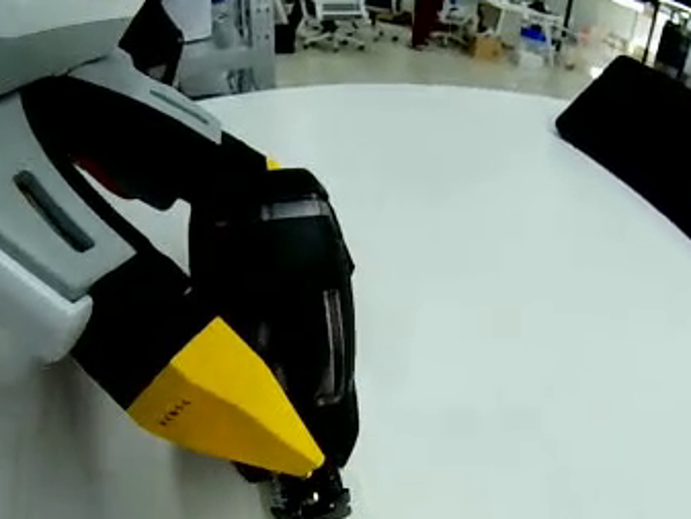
Prompt: Judge whether the hook at column 310, row 501 lies more than 5.5 cm away from the camera. (yes/no)
Response: Yes

Prompt: I'm trying to figure out if the spot at column 273, row 208 or the spot at column 39, row 343 is closer to the camera. Which? Tell me briefly.
Response: It's the spot at column 39, row 343.

Prompt: Distance from camera: which is greater, the spot at column 626, row 31 or the spot at column 226, row 517? Tell me briefly.
Response: The spot at column 626, row 31, it's more distant.

Prompt: I want to know how far the spot at column 511, row 470 is from the camera. (in cm) Roughly is fine. Tell me briefly.
Response: It's roughly 14 cm from the lens.

Prompt: Of the spot at column 417, row 72 and the spot at column 423, row 267, which one is farther from the camera? Tell me briefly.
Response: I think the spot at column 417, row 72.

Prompt: Any idea how far the spot at column 39, row 343 is from the spot at column 423, row 267? (in cm) Roughly is fine. Tell me briefly.
Response: ~19 cm

